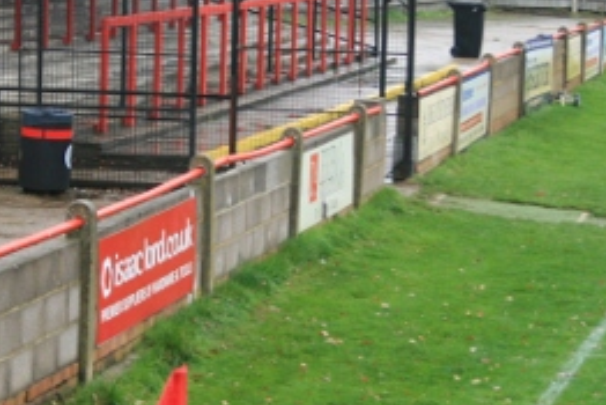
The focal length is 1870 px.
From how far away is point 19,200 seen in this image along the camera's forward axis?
18969mm

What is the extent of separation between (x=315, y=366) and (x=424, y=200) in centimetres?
823

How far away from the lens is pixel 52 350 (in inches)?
466

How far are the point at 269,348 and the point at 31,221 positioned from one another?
4195 mm

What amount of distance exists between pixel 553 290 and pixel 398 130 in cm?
606

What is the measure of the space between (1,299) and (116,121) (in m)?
9.96

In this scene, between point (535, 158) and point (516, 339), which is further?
point (535, 158)

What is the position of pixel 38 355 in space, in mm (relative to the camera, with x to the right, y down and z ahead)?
(-1651, 951, 11604)

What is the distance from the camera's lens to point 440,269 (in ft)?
59.2

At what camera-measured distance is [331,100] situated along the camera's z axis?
86.6 feet

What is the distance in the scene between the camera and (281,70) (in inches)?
1122

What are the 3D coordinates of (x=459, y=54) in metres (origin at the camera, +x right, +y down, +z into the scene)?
(3.18, -3.02, 38.11)

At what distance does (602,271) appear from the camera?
59.0ft

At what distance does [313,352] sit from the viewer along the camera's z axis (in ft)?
46.7

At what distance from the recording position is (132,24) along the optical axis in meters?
21.4

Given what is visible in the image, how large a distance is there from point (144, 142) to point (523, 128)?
33.2 feet

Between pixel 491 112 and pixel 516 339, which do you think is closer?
pixel 516 339

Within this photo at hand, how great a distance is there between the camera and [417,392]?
13107mm

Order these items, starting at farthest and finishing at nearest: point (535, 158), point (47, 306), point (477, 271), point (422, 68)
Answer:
point (422, 68) → point (535, 158) → point (477, 271) → point (47, 306)

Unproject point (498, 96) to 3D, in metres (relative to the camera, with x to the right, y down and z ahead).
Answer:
(2.96, -1.61, 28.34)

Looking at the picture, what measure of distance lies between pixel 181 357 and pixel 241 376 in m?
0.46

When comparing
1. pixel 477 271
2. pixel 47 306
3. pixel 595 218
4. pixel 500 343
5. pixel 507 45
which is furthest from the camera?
pixel 507 45

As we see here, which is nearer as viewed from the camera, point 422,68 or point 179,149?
point 179,149
